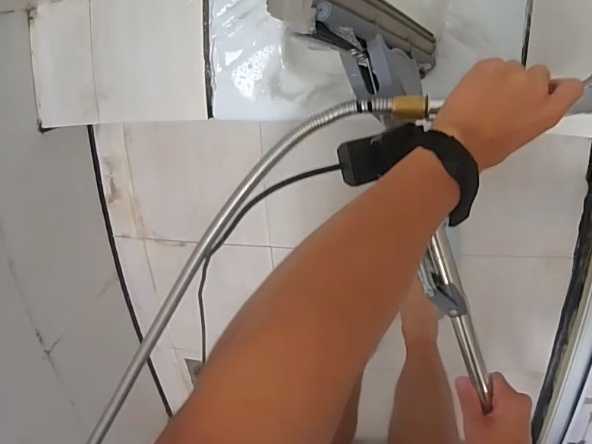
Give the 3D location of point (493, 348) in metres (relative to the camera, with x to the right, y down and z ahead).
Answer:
(0.405, 0.273, 0.895)

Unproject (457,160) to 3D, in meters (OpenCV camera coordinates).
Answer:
(0.105, -0.040, 0.288)

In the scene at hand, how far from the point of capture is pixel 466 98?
1.015 ft

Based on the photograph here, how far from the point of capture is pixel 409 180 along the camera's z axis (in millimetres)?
262

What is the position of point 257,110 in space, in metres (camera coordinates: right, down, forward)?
(-0.057, -0.152, 0.633)

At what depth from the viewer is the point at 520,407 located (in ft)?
1.32

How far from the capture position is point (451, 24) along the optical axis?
20.47 inches

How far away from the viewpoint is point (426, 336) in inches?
28.58

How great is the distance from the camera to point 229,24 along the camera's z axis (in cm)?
58.8

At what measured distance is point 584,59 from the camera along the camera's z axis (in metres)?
0.48

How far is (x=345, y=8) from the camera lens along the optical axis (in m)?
0.36

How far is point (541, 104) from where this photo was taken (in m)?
0.30
